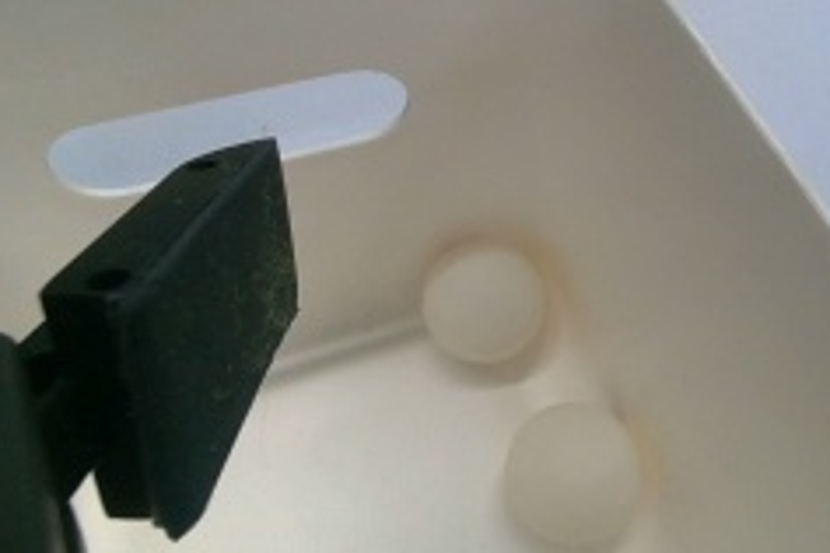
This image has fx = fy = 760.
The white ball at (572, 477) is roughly 42 mm across.
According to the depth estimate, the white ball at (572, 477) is 238 mm from the camera.
